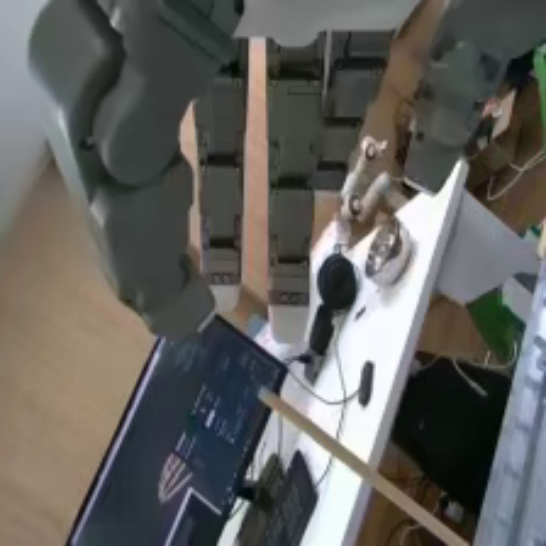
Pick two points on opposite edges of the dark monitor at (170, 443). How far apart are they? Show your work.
True span ~ 31.3 cm
Edges: (122, 422), (242, 476)
Span in pixels = sqrt((242 - 122)**2 + (476 - 422)**2) = 132 px
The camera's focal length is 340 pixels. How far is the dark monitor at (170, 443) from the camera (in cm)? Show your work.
Depth = focal length * true span / span in pixels = 340 * 31.3 / 132 = 80.6 cm
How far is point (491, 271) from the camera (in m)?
0.633
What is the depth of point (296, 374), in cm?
103.6
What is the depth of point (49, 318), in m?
2.357
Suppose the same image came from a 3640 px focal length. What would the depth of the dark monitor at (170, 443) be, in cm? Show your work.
Depth = focal length * true span / span in pixels = 3640 * 31.3 / 132 = 863.1 cm
